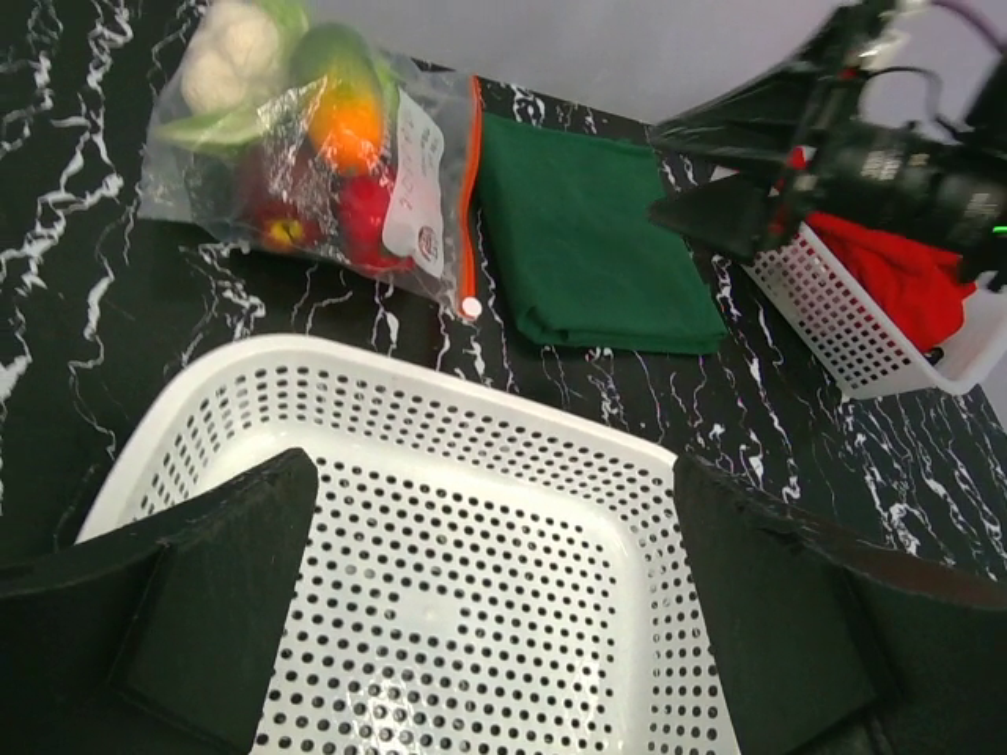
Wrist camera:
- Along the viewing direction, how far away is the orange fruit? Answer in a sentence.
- From the look of it, the orange fruit is 0.419 m from the camera.
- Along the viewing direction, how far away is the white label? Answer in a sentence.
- From the look of it, the white label is 0.433 m from the camera.
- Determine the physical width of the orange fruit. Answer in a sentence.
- The breadth of the orange fruit is about 0.050 m.
